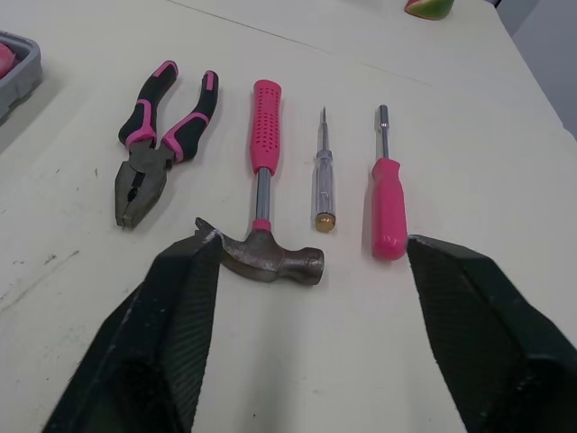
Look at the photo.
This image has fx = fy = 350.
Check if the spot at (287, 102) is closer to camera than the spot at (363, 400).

No

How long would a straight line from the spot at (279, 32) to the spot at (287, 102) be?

4.5 in

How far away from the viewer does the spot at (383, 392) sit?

7.0 in

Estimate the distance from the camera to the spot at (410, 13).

19.5 in

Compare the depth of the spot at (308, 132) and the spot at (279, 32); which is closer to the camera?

The spot at (308, 132)

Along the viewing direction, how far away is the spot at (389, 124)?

12.5 in

